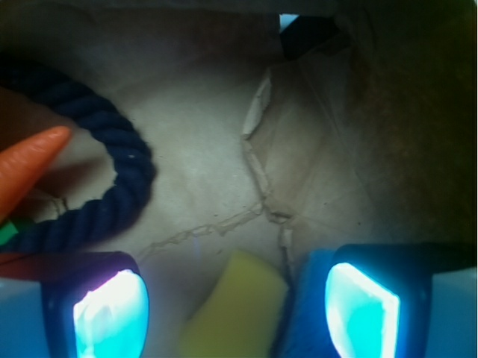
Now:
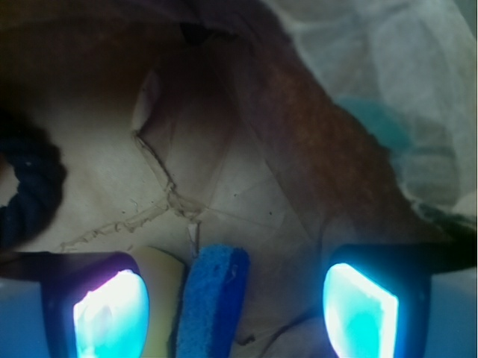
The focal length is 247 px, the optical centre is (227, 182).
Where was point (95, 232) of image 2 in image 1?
[187, 234]
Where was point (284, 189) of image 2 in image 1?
[374, 200]
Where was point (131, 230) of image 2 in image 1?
[222, 234]
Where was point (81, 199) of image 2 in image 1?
[174, 200]
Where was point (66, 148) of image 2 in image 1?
[163, 150]
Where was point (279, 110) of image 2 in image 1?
[373, 122]
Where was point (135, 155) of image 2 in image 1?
[230, 160]
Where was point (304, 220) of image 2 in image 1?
[393, 231]
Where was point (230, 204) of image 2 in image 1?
[320, 212]
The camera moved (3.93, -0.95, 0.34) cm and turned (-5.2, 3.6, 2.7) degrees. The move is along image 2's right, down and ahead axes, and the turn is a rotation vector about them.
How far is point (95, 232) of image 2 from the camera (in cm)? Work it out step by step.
Same point in image 1: (187, 234)
Lens distortion: small
Without the rotation = (187, 234) rotated by (5.2, -3.6, -2.7) degrees = (174, 214)
Shift in x = 174 - 95 = 79 px
Pixels from centre = 174 - 227 = -53 px
Depth = (focal length · move right - pixels from centre · move ahead) / shift = (247 · 3.93 - (-53) · 0.34) / 79 = (970.71 - (-18.02)) / 79 = 988.73 / 79 = 12.5 cm
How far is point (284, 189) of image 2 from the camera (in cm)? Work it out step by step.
Same point in image 1: (374, 200)
Lens distortion: small
Without the rotation = (374, 200) rotated by (5.2, -3.6, -2.7) degrees = (354, 171)
Shift in x = 354 - 284 = 70 px
Pixels from centre = 354 - 227 = 127 px
Depth = (focal length · move right - pixels from centre · move ahead) / shift = (247 · 3.93 - 127 · 0.34) / 70 = (970.71 - 43.18) / 70 = 927.53 / 70 = 13.3 cm
